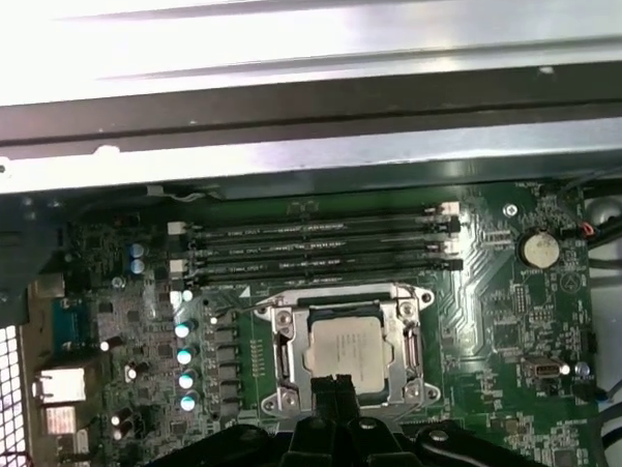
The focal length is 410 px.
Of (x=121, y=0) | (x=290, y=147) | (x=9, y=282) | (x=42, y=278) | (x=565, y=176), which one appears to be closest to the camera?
(x=290, y=147)

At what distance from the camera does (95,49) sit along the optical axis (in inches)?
10.12

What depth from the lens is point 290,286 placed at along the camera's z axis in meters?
0.235

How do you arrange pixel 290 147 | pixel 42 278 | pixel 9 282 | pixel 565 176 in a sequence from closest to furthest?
pixel 290 147
pixel 9 282
pixel 42 278
pixel 565 176

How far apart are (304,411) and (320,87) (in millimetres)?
192

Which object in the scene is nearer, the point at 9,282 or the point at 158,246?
the point at 9,282

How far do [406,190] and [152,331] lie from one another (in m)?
0.166

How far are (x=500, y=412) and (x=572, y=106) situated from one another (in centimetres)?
20.6

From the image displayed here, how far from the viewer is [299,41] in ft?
0.848

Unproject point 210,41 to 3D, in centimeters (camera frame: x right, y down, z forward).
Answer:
(-6.3, -12.1, 25.8)

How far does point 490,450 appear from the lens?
0.329 ft

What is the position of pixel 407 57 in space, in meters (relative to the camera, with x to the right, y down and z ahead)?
(0.061, -0.112, 0.260)

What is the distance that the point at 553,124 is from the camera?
3.36 inches

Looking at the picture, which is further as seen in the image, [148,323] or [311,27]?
[311,27]

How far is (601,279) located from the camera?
0.251m

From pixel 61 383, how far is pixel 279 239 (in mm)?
134

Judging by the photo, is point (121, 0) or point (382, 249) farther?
point (121, 0)

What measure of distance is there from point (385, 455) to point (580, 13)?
0.294 metres

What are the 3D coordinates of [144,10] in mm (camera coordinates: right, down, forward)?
(-105, -140, 256)

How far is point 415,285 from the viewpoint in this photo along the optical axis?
23.5 cm

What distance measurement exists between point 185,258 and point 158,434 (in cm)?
10.5

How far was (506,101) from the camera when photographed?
85mm

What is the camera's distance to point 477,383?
0.772 ft
